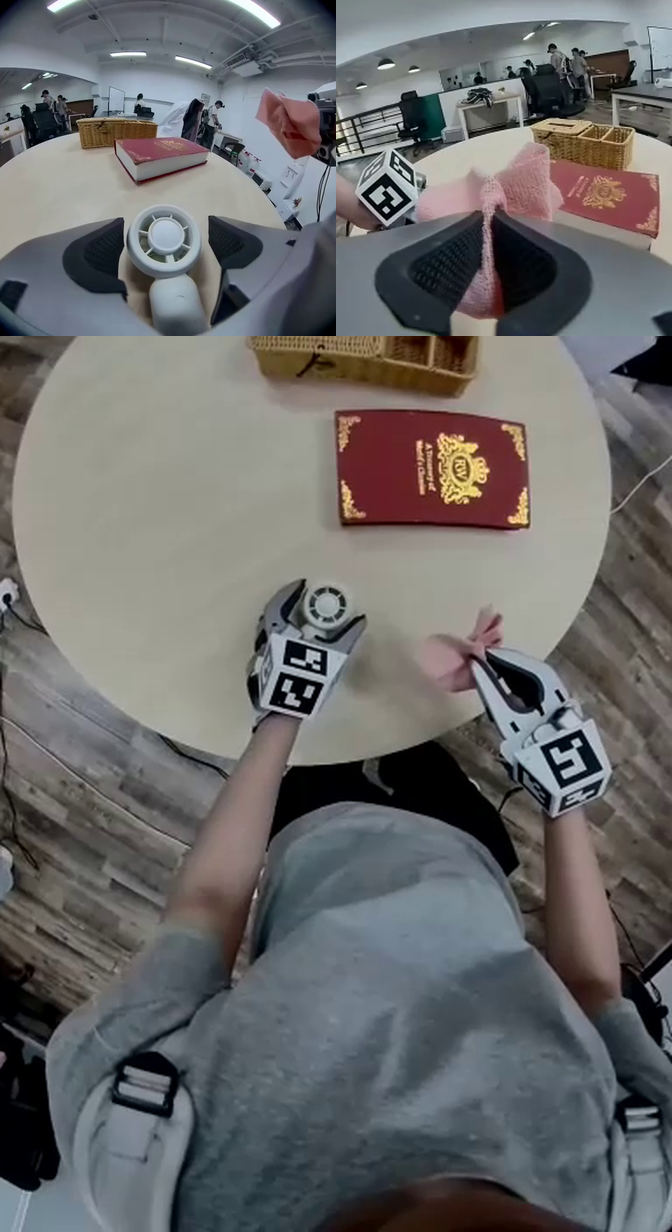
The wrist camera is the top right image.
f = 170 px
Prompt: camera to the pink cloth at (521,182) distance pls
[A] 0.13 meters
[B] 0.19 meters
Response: [A] 0.13 meters

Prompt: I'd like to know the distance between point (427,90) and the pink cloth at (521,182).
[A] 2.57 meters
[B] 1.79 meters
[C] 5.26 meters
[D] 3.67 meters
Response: [C] 5.26 meters

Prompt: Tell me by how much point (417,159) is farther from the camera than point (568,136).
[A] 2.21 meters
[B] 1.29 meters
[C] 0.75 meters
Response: [A] 2.21 meters

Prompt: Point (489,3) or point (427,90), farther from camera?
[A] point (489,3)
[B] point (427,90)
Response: [B] point (427,90)

